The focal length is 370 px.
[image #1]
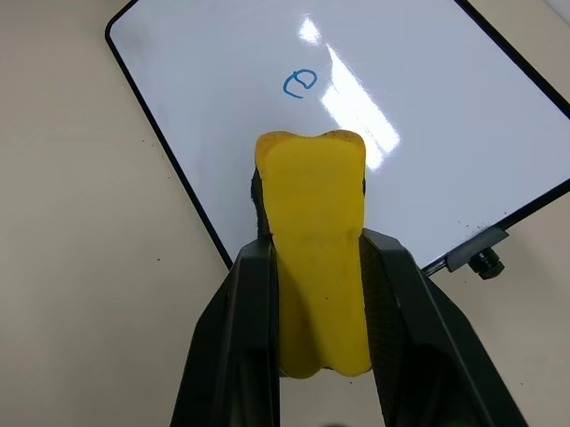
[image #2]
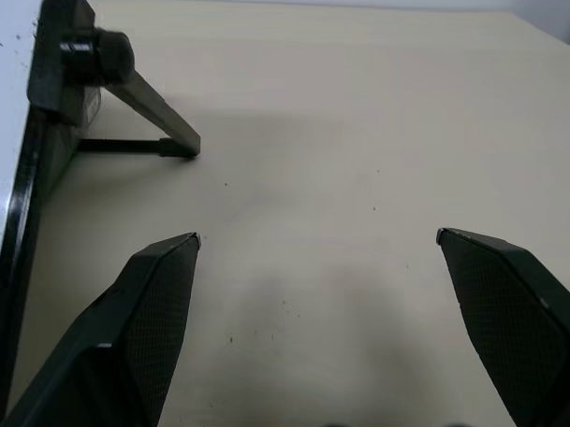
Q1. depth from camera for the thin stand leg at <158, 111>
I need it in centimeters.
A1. around 14.5 cm

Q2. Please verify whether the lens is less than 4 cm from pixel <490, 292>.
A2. nope

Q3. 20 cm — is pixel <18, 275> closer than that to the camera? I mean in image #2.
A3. yep

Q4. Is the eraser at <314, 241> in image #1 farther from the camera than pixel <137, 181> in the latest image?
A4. nope

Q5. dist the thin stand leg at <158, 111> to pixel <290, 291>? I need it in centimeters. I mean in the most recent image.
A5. around 8.8 cm

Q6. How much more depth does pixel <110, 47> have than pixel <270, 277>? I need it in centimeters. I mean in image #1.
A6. around 20.9 cm

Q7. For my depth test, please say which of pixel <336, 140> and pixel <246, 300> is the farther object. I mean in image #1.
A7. pixel <336, 140>

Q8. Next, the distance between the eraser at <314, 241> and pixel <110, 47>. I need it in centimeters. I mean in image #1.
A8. around 27.9 cm

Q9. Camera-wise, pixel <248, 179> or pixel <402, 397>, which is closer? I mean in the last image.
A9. pixel <402, 397>

